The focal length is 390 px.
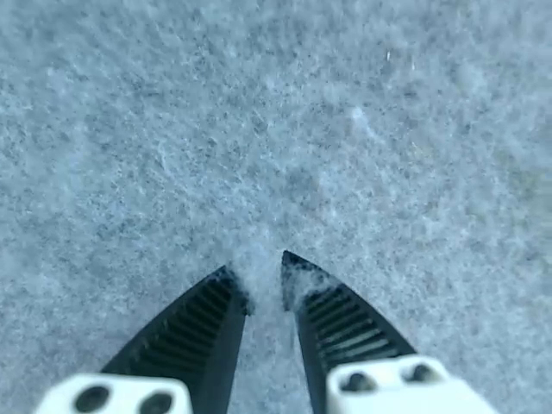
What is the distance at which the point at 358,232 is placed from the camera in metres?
0.133

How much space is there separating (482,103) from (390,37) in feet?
0.119

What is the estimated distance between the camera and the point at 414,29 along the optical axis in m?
0.121

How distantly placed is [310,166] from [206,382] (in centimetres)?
7.3

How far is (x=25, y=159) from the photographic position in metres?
0.130

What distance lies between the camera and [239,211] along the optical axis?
0.432ft

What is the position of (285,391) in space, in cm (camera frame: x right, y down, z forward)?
(0.4, 6.7, 14.3)

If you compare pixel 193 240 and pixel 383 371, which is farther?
pixel 193 240

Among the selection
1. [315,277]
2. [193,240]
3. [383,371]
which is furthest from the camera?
[193,240]

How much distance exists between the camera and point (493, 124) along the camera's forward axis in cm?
12.6

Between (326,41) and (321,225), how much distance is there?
0.059 m

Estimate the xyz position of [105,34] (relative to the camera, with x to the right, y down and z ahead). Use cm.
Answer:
(-5.3, -5.4, 12.3)

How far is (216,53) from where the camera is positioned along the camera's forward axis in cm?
12.4

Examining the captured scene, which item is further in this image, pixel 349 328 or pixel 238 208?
pixel 238 208

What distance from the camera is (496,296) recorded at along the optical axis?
13.6 cm

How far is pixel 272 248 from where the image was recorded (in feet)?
0.438

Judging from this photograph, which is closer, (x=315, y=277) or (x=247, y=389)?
(x=315, y=277)

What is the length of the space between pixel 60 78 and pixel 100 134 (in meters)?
0.021

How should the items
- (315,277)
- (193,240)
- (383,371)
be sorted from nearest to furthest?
(383,371) → (315,277) → (193,240)

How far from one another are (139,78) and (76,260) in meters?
0.066

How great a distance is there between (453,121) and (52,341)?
0.517ft

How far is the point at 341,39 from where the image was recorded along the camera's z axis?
12.2 cm

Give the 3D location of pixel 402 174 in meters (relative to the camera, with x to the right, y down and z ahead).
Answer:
(0.042, -0.011, 0.129)
